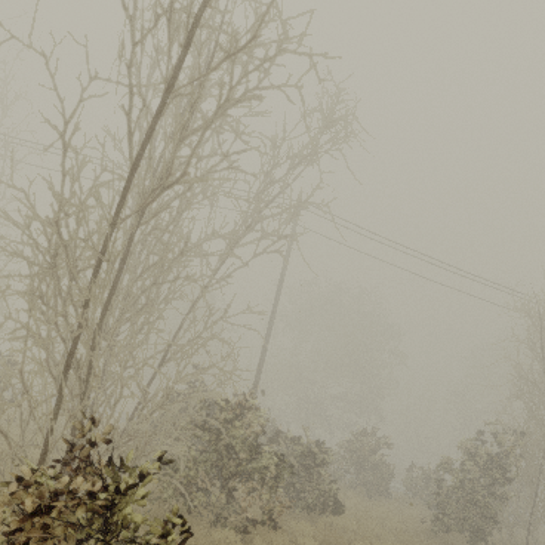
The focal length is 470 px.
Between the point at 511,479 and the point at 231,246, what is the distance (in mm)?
10984

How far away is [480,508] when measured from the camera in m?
15.2

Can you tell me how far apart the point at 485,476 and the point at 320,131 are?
1139cm

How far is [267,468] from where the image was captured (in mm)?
10870

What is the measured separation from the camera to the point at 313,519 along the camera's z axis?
14074 millimetres

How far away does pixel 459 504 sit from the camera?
16.7m

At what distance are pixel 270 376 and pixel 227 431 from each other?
33442mm

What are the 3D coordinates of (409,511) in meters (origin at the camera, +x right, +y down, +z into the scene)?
(5.64, 10.19, 20.15)

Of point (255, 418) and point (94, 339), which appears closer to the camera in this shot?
point (94, 339)

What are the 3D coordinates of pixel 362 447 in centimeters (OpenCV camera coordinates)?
(428, 882, 2361)

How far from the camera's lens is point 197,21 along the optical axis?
180 inches

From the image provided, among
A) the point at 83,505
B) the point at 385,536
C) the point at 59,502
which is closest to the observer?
the point at 59,502

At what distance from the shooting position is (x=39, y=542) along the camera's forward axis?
2903 mm

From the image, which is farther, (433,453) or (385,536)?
(433,453)

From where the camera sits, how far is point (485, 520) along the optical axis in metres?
15.3

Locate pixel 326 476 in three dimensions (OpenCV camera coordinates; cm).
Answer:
(156, 627, 1430)

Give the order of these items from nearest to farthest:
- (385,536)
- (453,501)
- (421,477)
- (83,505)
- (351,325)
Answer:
1. (83,505)
2. (385,536)
3. (453,501)
4. (421,477)
5. (351,325)

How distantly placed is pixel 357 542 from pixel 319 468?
2.24 meters

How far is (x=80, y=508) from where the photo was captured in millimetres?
3013

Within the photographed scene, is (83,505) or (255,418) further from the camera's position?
(255,418)
